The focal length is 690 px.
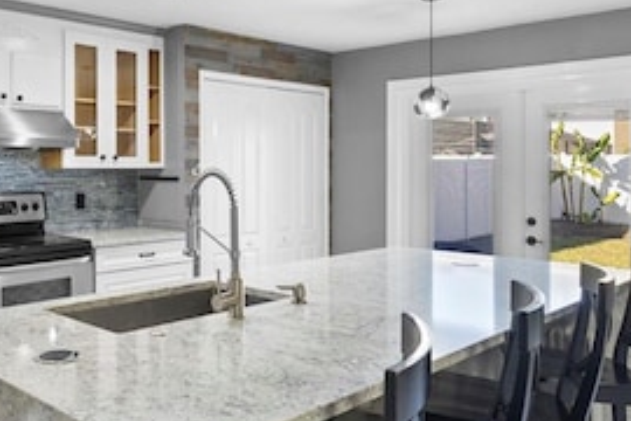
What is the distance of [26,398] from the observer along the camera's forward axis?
132 centimetres

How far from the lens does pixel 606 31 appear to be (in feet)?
16.0

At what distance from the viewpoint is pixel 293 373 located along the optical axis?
156cm

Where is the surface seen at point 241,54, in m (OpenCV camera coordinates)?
(-0.60, -1.21, 5.29)

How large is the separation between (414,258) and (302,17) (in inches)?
79.3

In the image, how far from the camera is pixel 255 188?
5529 mm

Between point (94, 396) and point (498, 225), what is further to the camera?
point (498, 225)

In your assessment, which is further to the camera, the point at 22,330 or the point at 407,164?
the point at 407,164

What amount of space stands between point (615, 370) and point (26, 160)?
11.3ft

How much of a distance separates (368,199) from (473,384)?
3.68m

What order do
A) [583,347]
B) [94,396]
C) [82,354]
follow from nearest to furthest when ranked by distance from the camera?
[94,396], [82,354], [583,347]

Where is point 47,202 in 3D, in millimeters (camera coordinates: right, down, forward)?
(-1829, -55, 4462)

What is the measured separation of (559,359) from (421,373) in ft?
5.55

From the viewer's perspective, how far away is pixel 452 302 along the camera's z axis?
8.11ft

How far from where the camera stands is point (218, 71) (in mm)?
5115

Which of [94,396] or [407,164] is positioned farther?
[407,164]

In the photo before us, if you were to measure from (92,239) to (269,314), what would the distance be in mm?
2397

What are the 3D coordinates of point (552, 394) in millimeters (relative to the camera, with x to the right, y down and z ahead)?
(789, 626, 2644)

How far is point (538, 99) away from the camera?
5.16 meters

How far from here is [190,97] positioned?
4.89m

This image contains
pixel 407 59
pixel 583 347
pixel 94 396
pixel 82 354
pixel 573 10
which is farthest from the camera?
pixel 407 59

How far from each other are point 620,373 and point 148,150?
322cm

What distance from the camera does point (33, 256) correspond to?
12.0 feet
